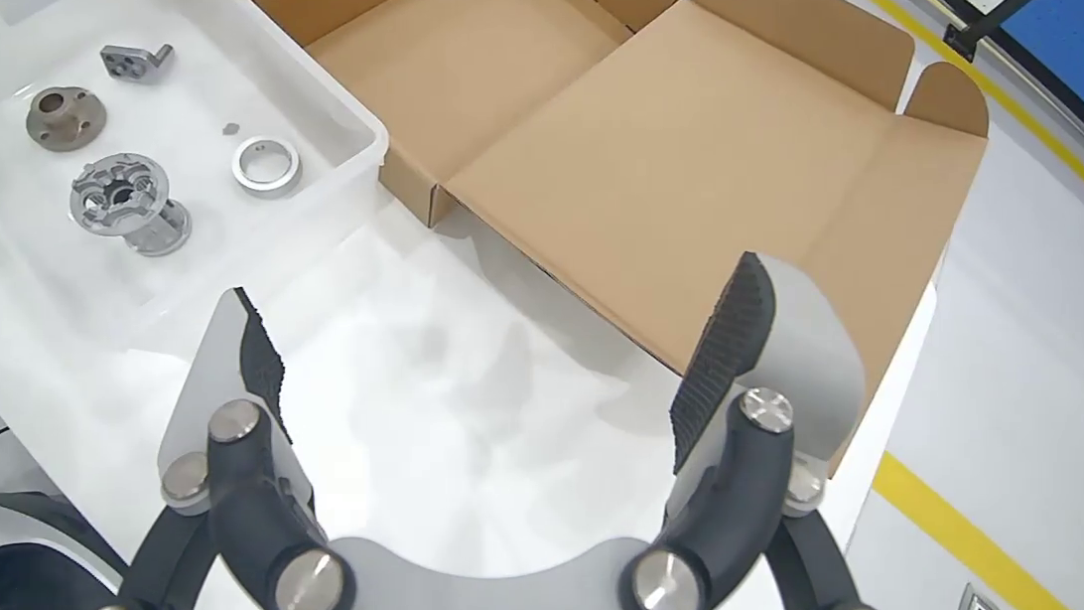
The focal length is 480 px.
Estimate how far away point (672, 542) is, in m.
0.063
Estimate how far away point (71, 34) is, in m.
0.375
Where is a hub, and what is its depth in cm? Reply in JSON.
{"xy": [123, 200], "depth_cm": 29.4}
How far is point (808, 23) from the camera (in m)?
0.373
